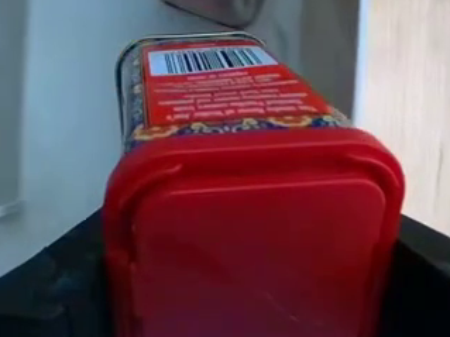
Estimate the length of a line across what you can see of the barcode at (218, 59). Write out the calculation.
Actual size ~ 3.0 cm
Edges: (148, 64), (268, 56)
Size in the image = sqrt((268 - 148)**2 + (64 - 56)**2) = 120 px
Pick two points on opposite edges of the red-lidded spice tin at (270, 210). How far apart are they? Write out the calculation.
Actual size ~ 4.7 cm
Edges: (103, 210), (399, 210)
Size in the image = 399 - 103 = 296 px
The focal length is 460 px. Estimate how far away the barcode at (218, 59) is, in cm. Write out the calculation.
Depth = focal length * actual size / size in the image = 460 * 3.0 / 120 = 11.5 cm
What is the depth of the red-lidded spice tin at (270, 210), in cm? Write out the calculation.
Depth = focal length * actual size / size in the image = 460 * 4.7 / 296 = 7.3 cm
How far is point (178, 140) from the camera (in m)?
0.073
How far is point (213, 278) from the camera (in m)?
0.074
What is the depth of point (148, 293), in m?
0.073
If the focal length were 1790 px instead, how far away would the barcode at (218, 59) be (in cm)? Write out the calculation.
Depth = focal length * actual size / size in the image = 1790 * 3.0 / 120 = 44.8 cm
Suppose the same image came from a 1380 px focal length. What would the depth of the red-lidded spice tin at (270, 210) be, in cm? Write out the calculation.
Depth = focal length * actual size / size in the image = 1380 * 4.7 / 296 = 21.9 cm
